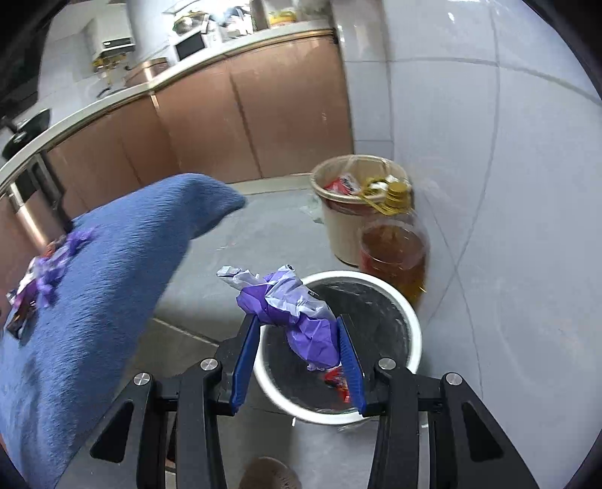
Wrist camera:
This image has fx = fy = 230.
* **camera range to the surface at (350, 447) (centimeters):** 37.7
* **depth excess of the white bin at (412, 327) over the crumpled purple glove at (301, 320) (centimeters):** 19.2
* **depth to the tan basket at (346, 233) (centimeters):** 62.4
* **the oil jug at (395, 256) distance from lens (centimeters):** 46.0
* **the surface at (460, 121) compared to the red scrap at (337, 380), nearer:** surface at (460, 121)
